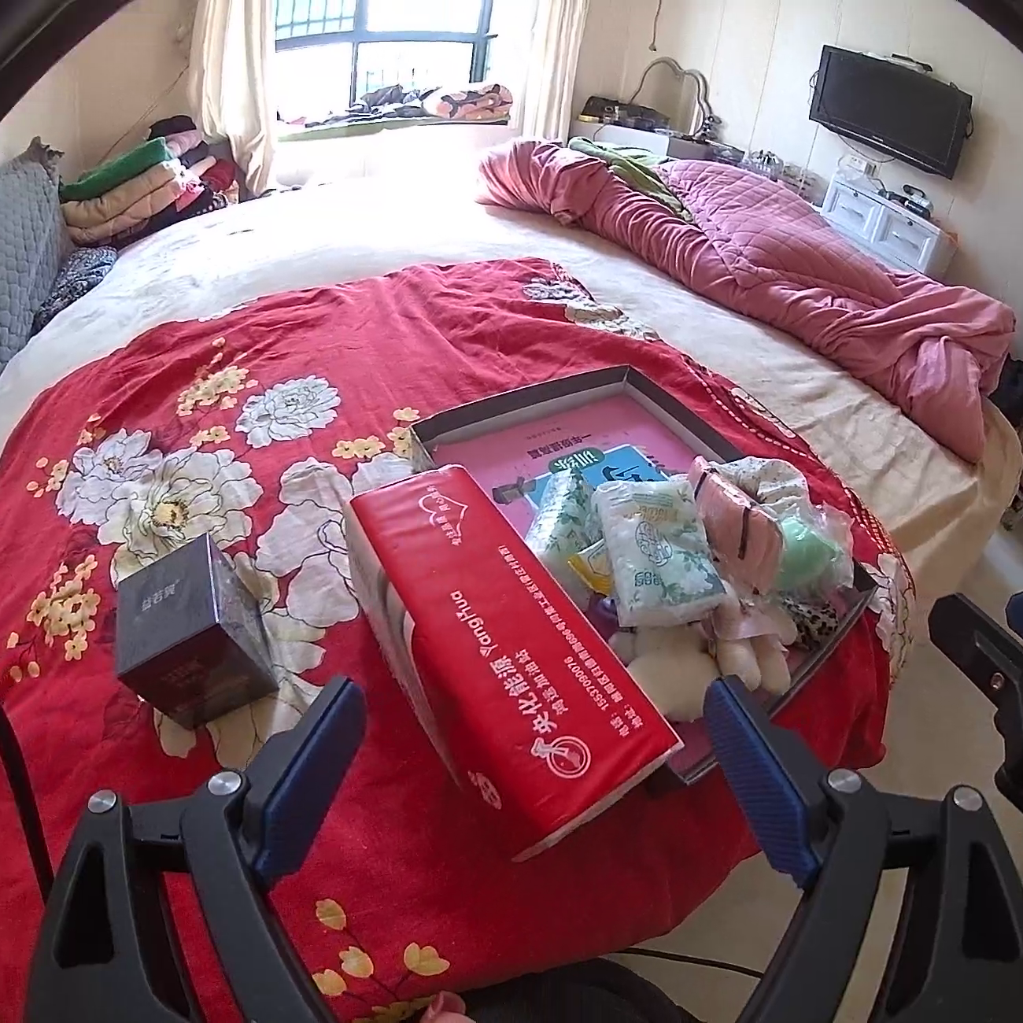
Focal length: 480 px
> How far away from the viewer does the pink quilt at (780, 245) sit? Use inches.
~24.9 inches
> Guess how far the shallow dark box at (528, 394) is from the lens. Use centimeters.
~39.3 centimeters
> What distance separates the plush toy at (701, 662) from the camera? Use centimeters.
~23.8 centimeters
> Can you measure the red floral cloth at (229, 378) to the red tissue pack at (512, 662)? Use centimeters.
~46.5 centimeters
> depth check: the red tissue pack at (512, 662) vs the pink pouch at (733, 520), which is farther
the pink pouch
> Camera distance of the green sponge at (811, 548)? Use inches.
~10.0 inches
